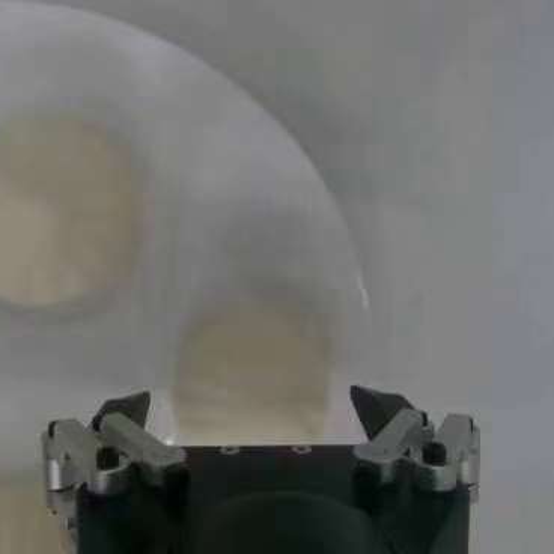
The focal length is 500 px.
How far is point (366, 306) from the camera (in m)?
0.256
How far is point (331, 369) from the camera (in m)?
0.258
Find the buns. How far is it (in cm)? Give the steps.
Pixel: (38, 211)
Endpoints: (39, 121), (39, 307)
Span in the image = 307 - 121 = 186 px
True span: about 8.1 cm
Distance = focal length * true span / span in the image = 500 * 8.1 / 186 = 21.8 cm
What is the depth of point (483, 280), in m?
0.315
